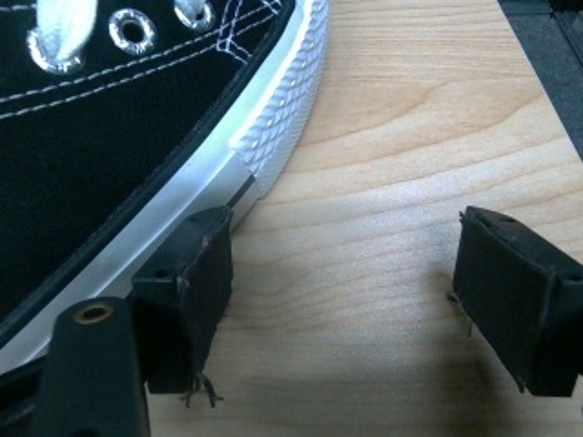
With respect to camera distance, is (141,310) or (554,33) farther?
(554,33)

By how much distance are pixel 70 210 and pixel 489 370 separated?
0.329 ft

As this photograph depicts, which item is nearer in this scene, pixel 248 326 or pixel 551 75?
pixel 248 326

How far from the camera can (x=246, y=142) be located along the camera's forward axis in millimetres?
99

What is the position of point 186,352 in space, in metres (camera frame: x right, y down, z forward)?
(-0.017, 0.022, 0.067)

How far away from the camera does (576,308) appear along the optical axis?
0.06 meters

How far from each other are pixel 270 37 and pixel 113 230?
0.207ft

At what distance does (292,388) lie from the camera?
0.10 metres

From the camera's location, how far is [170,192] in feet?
0.29

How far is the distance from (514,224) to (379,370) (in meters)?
0.05

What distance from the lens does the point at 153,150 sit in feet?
0.29

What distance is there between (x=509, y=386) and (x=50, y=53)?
4.86 inches

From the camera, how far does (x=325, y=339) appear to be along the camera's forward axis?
0.327 feet

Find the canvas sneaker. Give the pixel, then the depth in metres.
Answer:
(57, 155), 0.078 metres

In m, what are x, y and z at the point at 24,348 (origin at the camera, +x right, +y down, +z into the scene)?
(-0.049, 0.024, 0.075)

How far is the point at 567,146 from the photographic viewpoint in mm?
126

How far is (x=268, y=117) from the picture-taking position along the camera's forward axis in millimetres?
103
